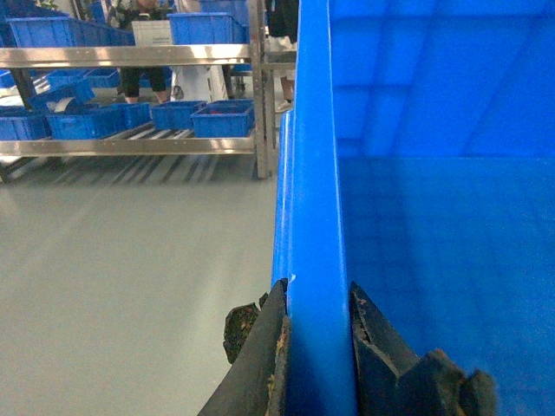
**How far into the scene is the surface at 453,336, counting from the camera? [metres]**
0.237

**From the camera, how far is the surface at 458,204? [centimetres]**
29.4

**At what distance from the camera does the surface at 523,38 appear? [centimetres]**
22.4

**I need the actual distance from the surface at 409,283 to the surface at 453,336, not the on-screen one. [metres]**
0.045

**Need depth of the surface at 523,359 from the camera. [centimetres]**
22.6

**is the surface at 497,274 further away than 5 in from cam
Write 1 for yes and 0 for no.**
1

